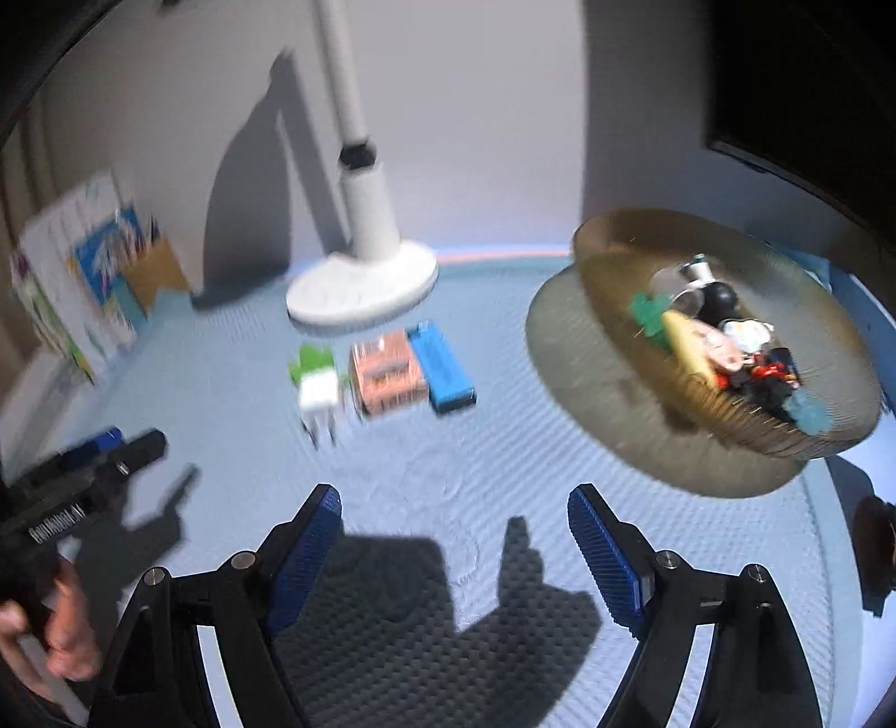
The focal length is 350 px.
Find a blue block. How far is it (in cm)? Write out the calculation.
Pixel: (442, 370)
Edges: (423, 372), (459, 360)
Size in pixels = sqrt((459 - 423)**2 + (372 - 360)**2) = 38 px
Physical size ~ 2.5 cm
Depth = focal length * physical size / size in pixels = 350 * 2.5 / 38 = 23.0 cm
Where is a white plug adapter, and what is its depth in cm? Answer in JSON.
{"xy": [319, 398], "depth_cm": 20.4}
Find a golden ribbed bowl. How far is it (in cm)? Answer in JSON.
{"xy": [616, 252], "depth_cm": 26.6}
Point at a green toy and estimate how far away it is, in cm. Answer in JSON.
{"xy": [312, 360], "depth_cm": 24.4}
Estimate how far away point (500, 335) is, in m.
0.259
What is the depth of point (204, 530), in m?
0.172
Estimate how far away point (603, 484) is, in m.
0.170
